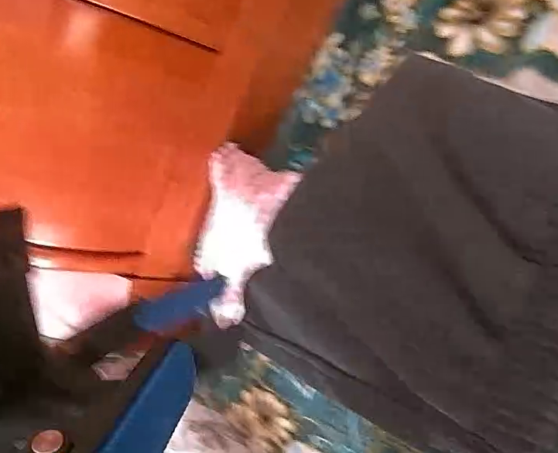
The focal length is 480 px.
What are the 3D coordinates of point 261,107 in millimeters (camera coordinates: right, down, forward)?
(-21, -129, 513)

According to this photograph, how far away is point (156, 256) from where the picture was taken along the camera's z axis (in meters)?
0.53

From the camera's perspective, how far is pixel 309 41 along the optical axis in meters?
0.50

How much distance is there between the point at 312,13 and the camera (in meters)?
0.48

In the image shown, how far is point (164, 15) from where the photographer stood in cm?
40.7

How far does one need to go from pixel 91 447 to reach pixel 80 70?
39.3cm

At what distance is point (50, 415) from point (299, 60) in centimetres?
43.5

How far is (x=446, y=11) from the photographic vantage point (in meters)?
0.39

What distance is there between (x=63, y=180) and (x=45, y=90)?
0.09 metres

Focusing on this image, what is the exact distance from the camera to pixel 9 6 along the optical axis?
1.093 feet

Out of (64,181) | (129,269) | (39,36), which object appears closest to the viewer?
(39,36)

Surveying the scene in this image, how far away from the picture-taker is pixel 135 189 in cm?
48.1

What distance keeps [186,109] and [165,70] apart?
0.05m

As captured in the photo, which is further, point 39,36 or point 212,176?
point 212,176

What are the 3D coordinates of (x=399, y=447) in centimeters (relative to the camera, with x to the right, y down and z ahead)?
(9.6, 19.5, 37.7)

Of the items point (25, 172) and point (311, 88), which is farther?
point (311, 88)

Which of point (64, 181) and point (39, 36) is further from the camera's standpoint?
point (64, 181)

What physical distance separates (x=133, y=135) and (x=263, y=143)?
154 mm

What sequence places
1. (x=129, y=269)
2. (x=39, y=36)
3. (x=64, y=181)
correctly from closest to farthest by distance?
(x=39, y=36) → (x=64, y=181) → (x=129, y=269)

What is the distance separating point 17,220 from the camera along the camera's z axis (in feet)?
0.58

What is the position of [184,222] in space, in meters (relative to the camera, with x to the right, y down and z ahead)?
(-0.107, -0.004, 0.531)

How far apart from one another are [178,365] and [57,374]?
4.07 inches

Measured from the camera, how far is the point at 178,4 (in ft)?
1.34
